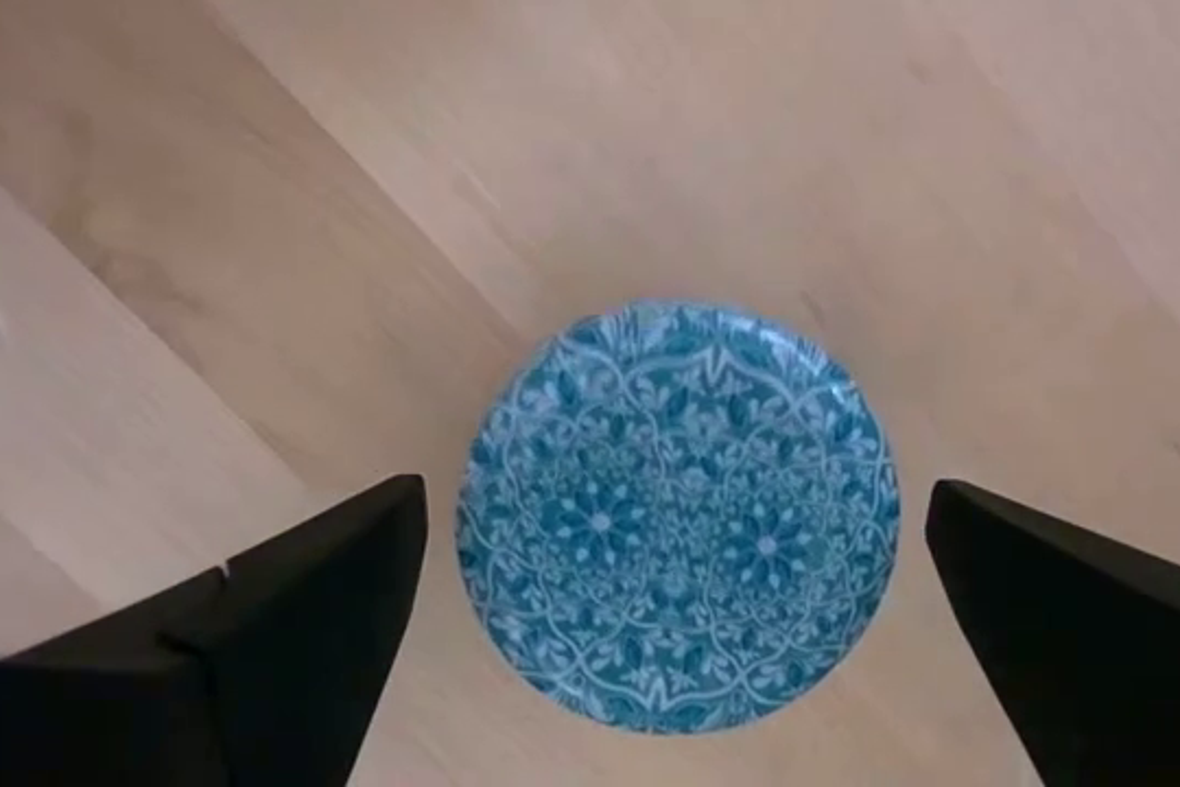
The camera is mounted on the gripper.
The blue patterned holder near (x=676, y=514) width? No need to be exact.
0.06 m
